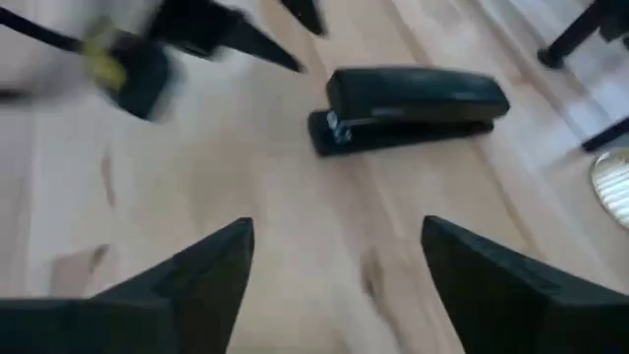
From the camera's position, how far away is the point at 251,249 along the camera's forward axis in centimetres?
10.1

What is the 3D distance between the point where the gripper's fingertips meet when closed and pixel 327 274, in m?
0.088

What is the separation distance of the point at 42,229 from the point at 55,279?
0.031 metres

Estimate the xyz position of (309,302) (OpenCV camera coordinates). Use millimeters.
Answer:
(-4, 70, 179)

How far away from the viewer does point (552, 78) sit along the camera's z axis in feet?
1.033

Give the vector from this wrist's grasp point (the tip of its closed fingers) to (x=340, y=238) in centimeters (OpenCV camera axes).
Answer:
(0.5, 1.9, 9.1)

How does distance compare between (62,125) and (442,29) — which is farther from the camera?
(442,29)

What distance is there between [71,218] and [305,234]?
0.444ft

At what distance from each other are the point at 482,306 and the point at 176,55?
26.5cm

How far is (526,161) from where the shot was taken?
0.255 m

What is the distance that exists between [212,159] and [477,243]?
0.174m

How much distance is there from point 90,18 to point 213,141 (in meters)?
0.156

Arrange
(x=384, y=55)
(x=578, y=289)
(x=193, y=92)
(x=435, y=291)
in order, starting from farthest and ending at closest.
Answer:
(x=384, y=55)
(x=193, y=92)
(x=435, y=291)
(x=578, y=289)

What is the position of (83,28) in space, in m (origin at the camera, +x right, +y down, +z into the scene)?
(-0.184, -0.118, 0.250)

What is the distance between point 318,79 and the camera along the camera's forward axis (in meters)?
0.265

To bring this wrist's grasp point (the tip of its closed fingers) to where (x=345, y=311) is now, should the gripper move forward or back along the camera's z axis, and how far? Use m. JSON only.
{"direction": "forward", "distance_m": 0.071}

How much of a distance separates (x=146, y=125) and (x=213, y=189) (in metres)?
0.069

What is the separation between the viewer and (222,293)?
7.7cm

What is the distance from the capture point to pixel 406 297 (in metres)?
0.188

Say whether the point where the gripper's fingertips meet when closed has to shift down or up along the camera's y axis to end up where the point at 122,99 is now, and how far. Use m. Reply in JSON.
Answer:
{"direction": "up", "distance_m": 0.053}

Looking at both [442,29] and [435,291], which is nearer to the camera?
[435,291]

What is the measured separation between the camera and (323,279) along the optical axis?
0.612 ft

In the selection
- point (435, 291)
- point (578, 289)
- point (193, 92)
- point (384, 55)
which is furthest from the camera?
point (384, 55)

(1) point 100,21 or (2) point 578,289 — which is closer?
(2) point 578,289

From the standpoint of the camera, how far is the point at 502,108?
238 mm

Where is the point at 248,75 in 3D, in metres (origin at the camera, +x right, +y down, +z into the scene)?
(-0.054, -0.082, 0.255)

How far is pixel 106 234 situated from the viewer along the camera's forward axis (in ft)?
0.591
